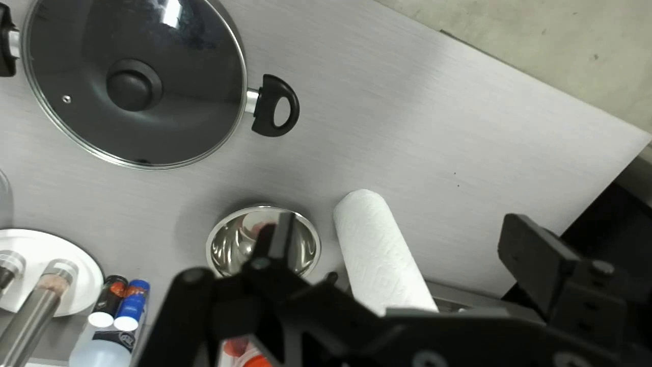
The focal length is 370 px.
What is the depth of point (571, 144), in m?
0.588
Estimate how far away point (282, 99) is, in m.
0.483
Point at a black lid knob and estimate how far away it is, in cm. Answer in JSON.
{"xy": [130, 91], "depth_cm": 43.8}
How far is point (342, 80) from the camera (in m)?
0.510
